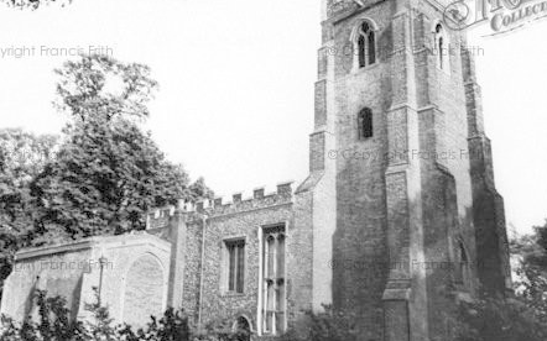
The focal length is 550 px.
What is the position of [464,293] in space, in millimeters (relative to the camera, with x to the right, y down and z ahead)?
(6590, 4249, 19606)

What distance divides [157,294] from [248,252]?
4.73m

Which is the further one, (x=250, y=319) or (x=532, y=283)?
(x=250, y=319)

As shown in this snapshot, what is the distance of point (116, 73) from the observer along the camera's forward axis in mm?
32528

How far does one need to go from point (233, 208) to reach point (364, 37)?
9.68 metres

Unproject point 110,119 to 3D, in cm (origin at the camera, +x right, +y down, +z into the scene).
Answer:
(-960, -302, 3191)

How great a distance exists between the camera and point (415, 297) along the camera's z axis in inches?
735

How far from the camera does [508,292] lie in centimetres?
2071

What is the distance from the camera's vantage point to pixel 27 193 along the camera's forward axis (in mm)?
28813

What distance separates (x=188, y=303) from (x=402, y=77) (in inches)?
525

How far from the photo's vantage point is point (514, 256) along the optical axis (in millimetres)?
33010

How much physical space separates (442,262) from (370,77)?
861 centimetres

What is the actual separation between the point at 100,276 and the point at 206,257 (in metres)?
4.93

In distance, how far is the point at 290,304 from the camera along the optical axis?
2070 centimetres

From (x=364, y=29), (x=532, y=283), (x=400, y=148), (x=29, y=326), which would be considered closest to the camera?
(x=29, y=326)

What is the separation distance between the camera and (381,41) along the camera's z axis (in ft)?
78.8

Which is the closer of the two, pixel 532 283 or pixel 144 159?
pixel 532 283

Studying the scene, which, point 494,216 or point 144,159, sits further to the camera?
point 144,159

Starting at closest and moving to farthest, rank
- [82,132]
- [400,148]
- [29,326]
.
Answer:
[29,326], [400,148], [82,132]

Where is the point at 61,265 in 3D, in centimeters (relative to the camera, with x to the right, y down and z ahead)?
(-898, 401, 2294)

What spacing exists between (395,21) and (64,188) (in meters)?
18.2

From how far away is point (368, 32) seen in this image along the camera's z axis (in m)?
24.9

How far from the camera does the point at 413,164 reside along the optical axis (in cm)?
2100
